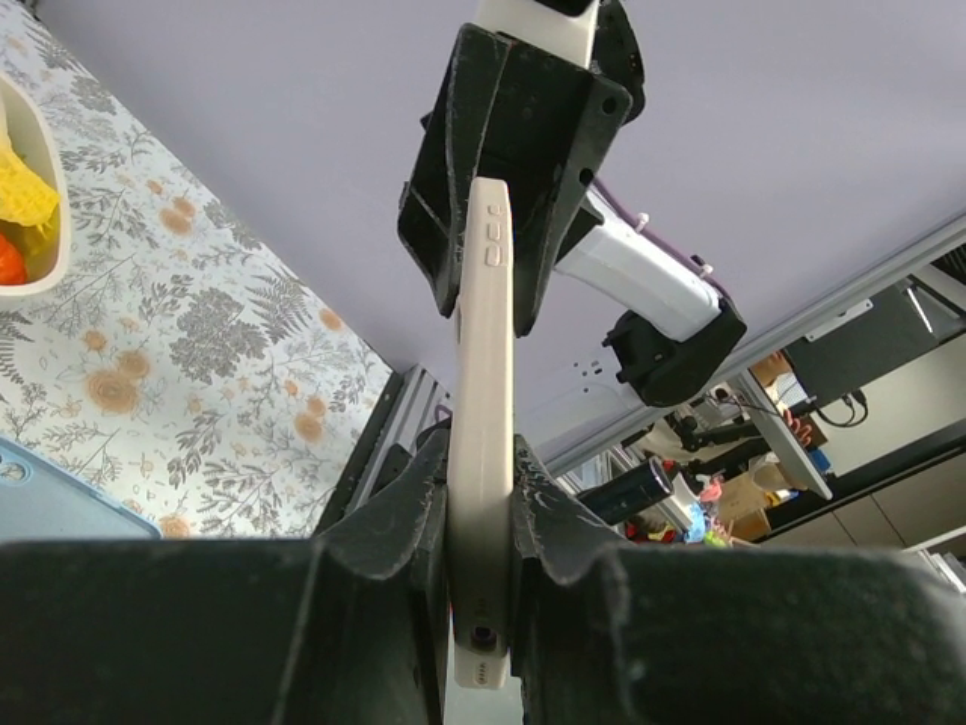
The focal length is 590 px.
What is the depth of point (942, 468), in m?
4.22
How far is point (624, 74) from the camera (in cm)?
33.7
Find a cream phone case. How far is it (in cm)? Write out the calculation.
Location: (480, 437)
Edge pixels: (452, 432), (512, 434)
Span in the image = √((512 - 452)² + (434 - 432)²) = 60 px
Actual span ≈ 1.1 cm
Distance from the camera = focal length × actual span / span in the image = 590 × 1.1 / 60 = 10.8 cm
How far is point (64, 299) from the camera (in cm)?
54.2
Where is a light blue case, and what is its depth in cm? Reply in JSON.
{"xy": [46, 502], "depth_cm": 43.4}
